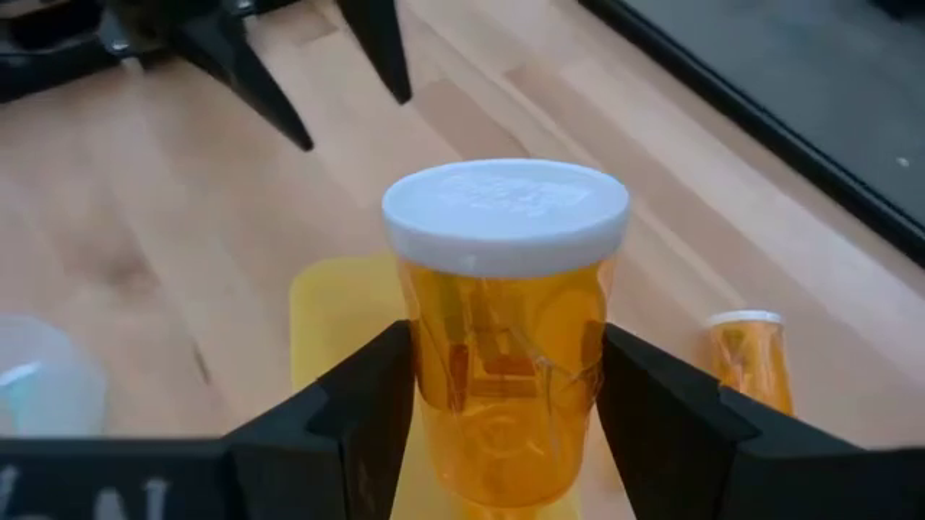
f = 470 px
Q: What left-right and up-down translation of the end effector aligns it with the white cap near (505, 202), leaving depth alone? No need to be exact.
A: Left 2 mm, then up 34 mm.
